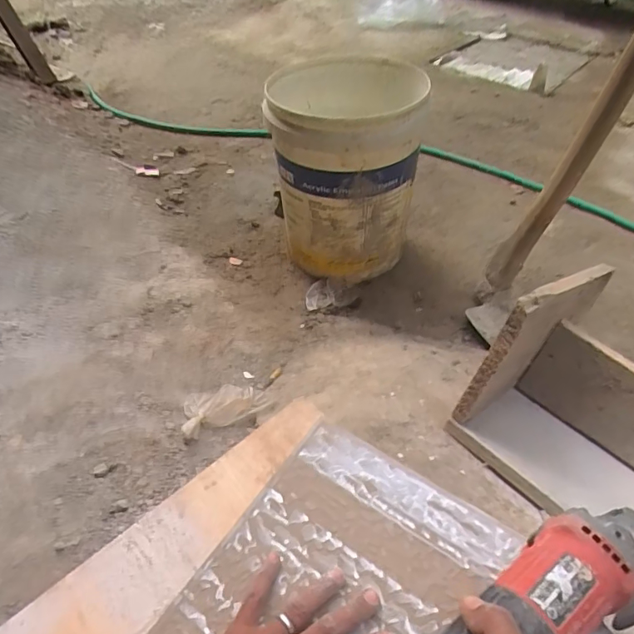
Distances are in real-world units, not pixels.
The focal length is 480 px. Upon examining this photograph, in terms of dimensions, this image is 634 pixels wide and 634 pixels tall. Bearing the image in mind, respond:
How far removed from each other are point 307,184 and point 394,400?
1.545ft

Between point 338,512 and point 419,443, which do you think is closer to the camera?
point 338,512

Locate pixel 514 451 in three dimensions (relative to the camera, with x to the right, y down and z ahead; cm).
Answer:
(23.7, 16.1, 58.2)

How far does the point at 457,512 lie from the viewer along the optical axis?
0.446 m

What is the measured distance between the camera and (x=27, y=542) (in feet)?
1.647

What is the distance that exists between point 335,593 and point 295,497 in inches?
3.57

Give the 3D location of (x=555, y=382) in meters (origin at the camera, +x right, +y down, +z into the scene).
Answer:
(0.325, 0.089, 0.661)

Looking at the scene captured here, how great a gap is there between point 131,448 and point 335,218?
0.567 metres

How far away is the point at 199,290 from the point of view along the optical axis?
937 millimetres

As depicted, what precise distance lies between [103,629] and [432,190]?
1236 millimetres

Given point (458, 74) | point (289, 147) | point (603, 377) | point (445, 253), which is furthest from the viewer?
point (458, 74)

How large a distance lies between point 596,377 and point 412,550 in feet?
1.198

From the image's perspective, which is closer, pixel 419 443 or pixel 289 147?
pixel 419 443

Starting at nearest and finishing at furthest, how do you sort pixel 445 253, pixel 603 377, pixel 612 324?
pixel 603 377 < pixel 612 324 < pixel 445 253

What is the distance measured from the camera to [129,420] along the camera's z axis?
2.096 ft

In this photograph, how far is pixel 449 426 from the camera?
0.604 metres

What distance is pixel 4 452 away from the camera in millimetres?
587

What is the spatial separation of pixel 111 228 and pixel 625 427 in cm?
103.5

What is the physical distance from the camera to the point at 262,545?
16.94 inches

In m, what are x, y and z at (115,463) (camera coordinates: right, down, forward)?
(-0.243, 0.176, 0.583)

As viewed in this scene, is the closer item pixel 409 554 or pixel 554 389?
pixel 409 554

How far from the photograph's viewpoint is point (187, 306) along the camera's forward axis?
2.901 ft

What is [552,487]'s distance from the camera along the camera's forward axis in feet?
1.807
